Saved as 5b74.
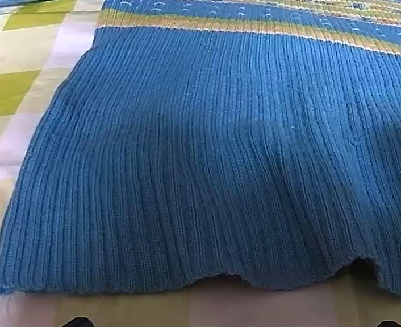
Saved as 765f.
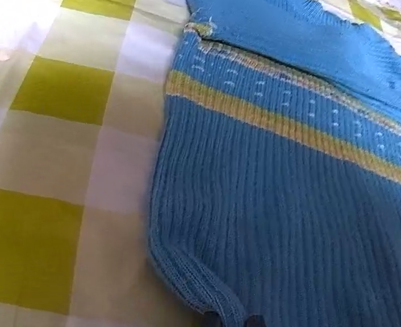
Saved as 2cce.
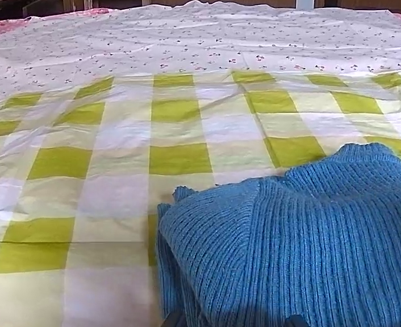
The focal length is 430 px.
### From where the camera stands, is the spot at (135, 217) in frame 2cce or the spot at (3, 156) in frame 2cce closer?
Pretty sure it's the spot at (135, 217) in frame 2cce.

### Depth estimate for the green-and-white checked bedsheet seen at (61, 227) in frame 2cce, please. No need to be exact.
0.30 metres from the camera.

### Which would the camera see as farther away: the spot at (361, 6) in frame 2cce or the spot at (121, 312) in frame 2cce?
The spot at (361, 6) in frame 2cce is deeper.

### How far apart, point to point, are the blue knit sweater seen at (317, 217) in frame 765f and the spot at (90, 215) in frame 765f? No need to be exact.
I get 0.12 metres.

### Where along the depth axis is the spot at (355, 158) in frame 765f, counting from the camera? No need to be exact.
Roughly 0.29 metres from the viewpoint.

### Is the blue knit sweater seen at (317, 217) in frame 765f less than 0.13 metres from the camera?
No

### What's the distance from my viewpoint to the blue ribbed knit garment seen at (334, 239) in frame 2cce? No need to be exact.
Around 0.21 metres.

